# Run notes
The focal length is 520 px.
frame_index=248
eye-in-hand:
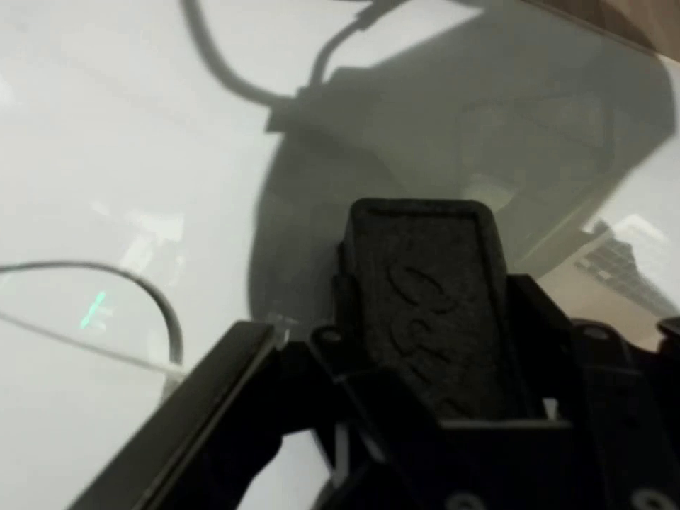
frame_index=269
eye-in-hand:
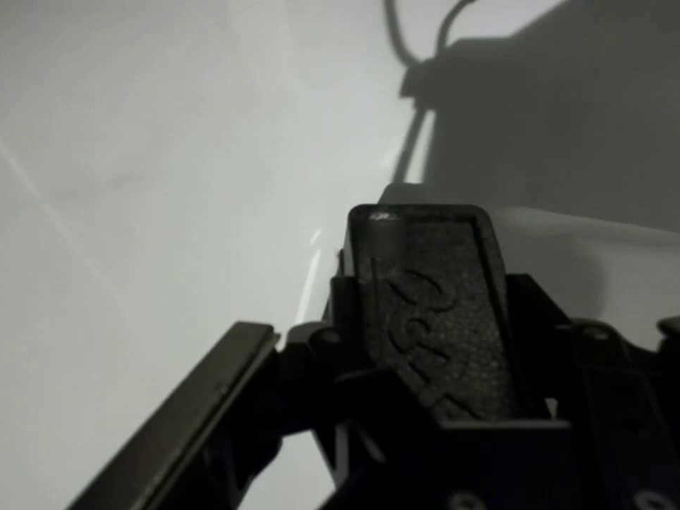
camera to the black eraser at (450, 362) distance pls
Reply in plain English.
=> Somewhere near 14.2 centimeters.
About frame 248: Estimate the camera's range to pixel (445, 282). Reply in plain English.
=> Its depth is about 15.6 centimeters.
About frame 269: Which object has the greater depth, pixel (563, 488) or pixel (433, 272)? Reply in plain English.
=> Pixel (433, 272), it's more distant.
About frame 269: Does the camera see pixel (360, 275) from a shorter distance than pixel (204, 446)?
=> no
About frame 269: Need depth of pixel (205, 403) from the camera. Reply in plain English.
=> The camera is 9.7 centimeters from pixel (205, 403).
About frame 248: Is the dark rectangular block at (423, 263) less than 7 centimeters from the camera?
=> no
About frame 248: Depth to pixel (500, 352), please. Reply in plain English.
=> It's 14.7 centimeters away.
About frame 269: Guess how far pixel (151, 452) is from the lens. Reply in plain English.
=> Somewhere near 8.6 centimeters.
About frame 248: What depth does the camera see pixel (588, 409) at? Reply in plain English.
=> It's about 9.2 centimeters away.
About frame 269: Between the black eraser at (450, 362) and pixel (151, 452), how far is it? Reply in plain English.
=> Straight line: 8.3 centimeters.
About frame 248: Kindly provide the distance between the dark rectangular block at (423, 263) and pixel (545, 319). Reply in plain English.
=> About 3.9 centimeters.
